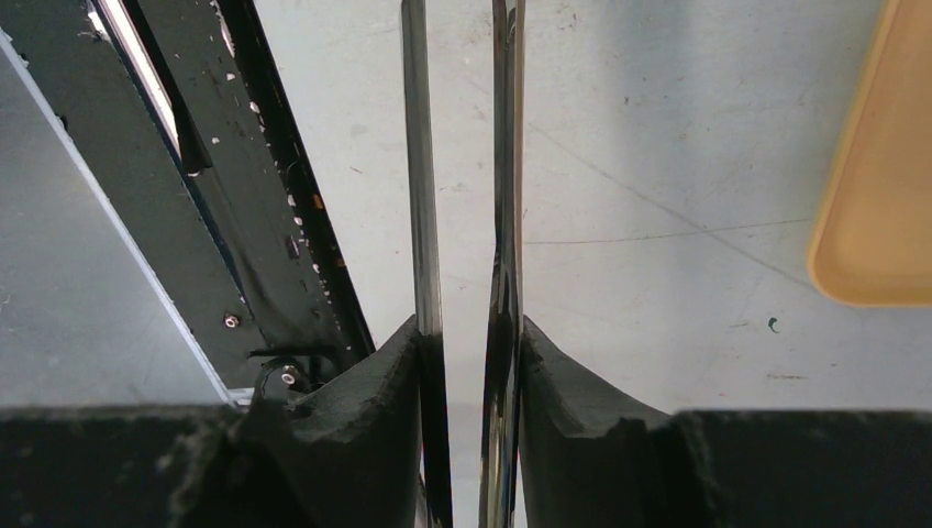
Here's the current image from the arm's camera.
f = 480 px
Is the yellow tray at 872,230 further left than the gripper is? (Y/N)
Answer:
N.
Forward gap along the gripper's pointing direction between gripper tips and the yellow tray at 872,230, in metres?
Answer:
0.080
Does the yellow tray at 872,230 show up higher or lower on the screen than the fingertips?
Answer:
Higher.
